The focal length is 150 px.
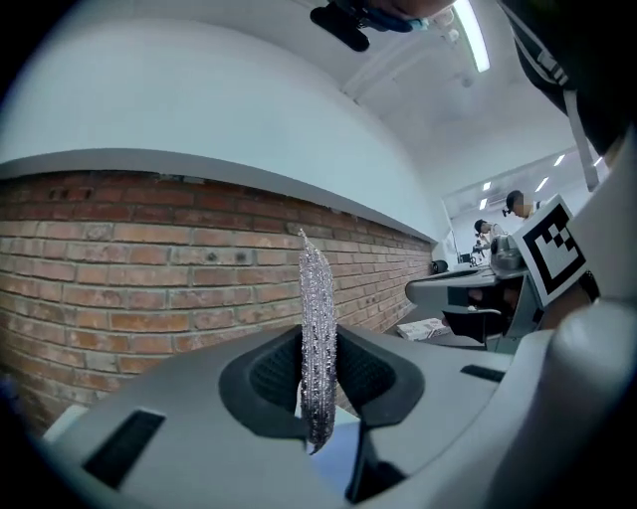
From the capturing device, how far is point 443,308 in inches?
5.06

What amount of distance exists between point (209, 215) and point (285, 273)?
1.015ft

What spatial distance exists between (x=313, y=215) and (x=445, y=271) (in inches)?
83.82

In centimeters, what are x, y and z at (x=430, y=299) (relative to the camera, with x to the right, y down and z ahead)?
(13.1, 5.7, 14.3)

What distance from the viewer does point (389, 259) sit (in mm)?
1012

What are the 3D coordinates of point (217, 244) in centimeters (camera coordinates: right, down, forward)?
(-28.6, -1.6, 40.0)

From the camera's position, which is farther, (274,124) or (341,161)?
(341,161)

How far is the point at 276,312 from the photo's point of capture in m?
0.46

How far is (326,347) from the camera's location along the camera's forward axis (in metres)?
0.08

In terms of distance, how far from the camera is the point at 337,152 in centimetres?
65.7

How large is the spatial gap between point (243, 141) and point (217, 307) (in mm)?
481

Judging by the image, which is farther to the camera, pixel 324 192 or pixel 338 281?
pixel 338 281

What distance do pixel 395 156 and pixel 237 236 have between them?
1.82 m

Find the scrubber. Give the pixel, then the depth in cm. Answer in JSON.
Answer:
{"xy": [317, 342], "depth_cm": 7.8}

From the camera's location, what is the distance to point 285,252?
534mm

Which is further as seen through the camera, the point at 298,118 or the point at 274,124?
the point at 298,118

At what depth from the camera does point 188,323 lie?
30.3 cm

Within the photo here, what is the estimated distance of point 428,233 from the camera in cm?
152.1
